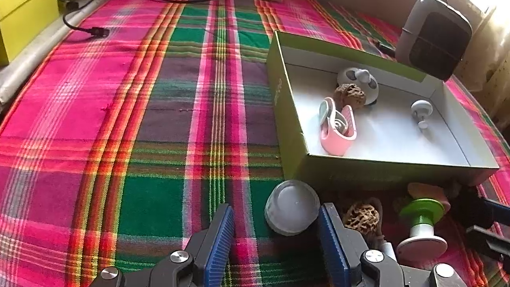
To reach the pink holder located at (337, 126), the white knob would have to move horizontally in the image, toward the left.
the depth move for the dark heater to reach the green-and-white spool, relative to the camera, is closer
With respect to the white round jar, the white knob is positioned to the right in the frame.
